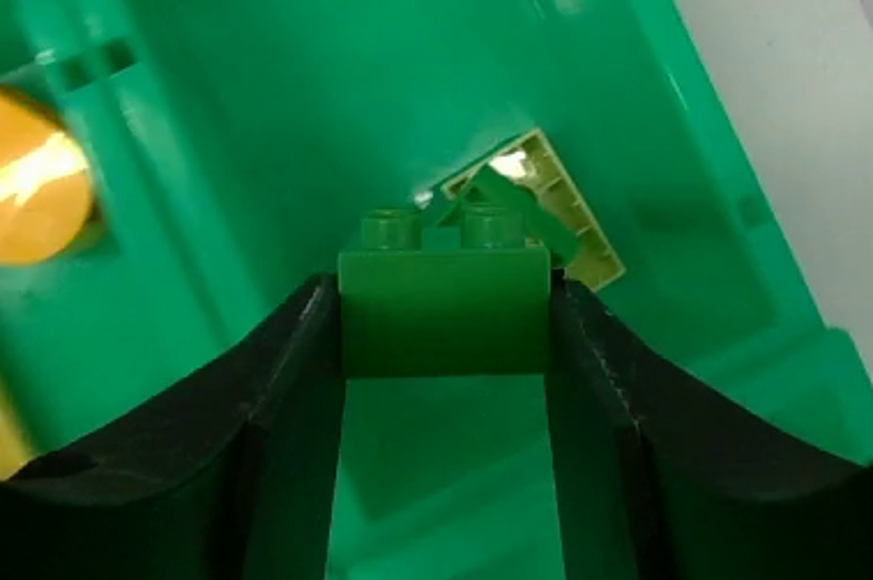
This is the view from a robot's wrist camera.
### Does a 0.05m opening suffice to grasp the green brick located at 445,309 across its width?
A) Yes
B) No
A

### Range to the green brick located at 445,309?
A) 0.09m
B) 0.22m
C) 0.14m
C

